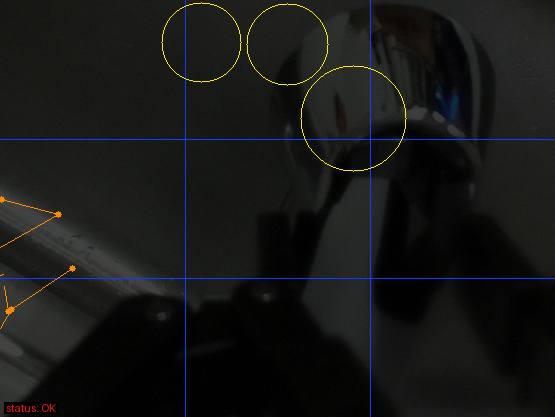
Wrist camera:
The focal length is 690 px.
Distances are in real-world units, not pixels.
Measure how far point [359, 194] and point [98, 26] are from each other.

Best guess: 339 millimeters.

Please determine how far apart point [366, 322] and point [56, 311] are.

Around 283 millimeters.

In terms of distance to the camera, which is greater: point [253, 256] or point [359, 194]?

Point [253, 256], it's more distant.

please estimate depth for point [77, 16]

Roughly 452 millimeters from the viewpoint.

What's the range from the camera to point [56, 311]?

It's about 402 millimeters away.

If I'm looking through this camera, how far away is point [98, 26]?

454 millimeters or so.

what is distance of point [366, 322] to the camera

About 165 millimeters.

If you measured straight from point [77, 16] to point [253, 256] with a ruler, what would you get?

Roughly 202 millimeters.

